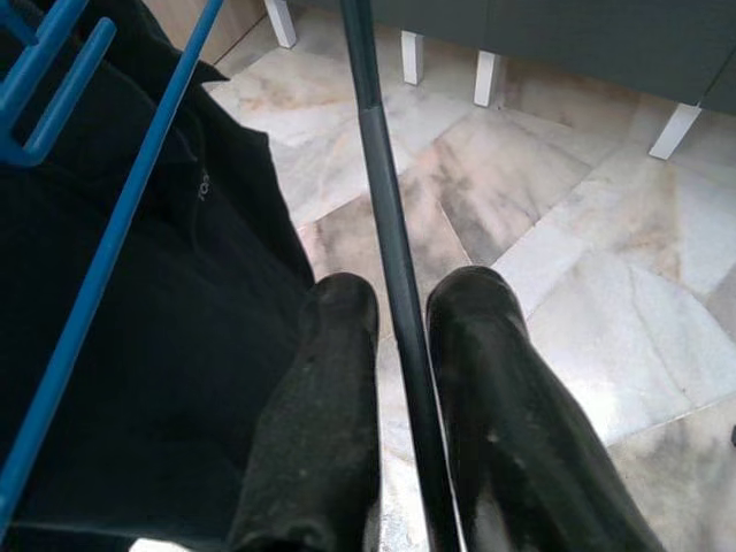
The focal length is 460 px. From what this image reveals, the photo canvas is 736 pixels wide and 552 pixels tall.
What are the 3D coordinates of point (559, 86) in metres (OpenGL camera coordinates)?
(0.432, 0.441, -1.048)

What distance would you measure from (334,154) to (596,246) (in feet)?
1.909

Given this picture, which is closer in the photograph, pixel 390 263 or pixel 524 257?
pixel 390 263

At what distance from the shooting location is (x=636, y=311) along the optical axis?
0.807m

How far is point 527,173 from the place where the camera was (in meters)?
0.960

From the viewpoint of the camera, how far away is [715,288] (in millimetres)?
809

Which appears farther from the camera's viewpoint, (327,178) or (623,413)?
(327,178)

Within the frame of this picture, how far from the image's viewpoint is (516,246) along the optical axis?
0.890 metres

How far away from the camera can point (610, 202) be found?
906mm

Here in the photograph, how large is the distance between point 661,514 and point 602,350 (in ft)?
0.824

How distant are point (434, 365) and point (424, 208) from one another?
88.4 cm

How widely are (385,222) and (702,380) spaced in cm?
85.7

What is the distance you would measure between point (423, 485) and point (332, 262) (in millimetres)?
853

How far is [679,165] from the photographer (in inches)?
36.32

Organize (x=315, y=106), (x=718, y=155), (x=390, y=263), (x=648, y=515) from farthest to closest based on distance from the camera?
(x=315, y=106)
(x=718, y=155)
(x=648, y=515)
(x=390, y=263)

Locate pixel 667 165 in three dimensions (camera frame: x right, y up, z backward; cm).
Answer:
(60.0, 23.2, -92.6)

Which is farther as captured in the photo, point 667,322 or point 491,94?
point 491,94

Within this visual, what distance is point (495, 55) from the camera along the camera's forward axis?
0.936 m

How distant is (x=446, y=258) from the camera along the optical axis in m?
0.899

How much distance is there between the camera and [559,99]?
103.2 centimetres

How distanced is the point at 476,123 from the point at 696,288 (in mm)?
544

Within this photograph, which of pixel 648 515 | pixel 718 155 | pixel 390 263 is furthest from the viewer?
pixel 718 155

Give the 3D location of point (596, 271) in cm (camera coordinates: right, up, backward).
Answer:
(41.6, 1.5, -84.8)
